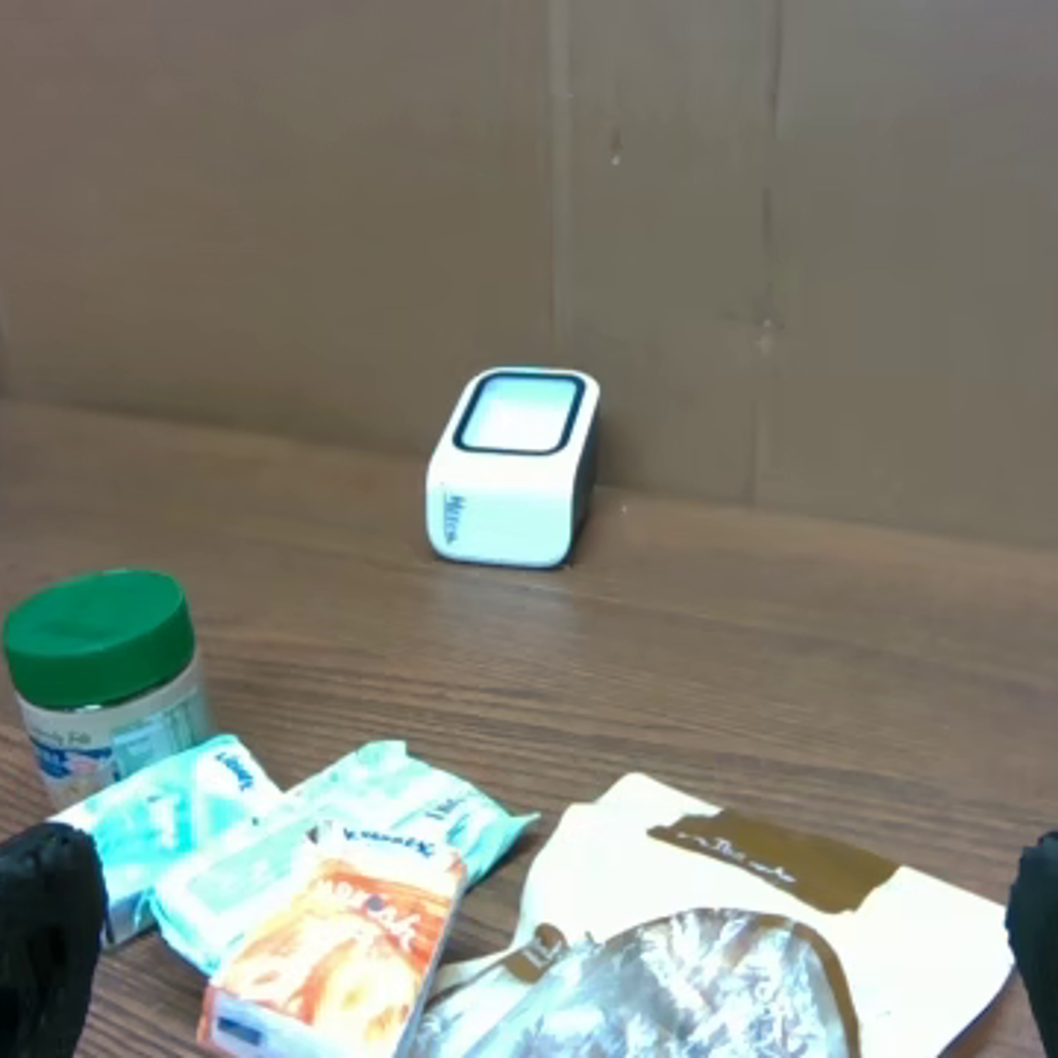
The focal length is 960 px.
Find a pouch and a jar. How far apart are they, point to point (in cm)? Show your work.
Pouch: pixel (812, 912), depth ≈ 29.6 cm
Jar: pixel (104, 674), depth ≈ 34.2 cm
Gap across the image ≈ 25.2 cm
Depth gap = 34.2 - 29.6 = 4.6 cm
Distance = √(gap across the image² + depth gap²) = √(25.2² + 4.6²) = 25.6 cm
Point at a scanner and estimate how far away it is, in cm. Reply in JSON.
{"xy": [512, 465], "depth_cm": 55.5}
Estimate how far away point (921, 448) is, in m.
0.59
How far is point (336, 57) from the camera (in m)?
0.66
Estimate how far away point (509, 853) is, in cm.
35.8
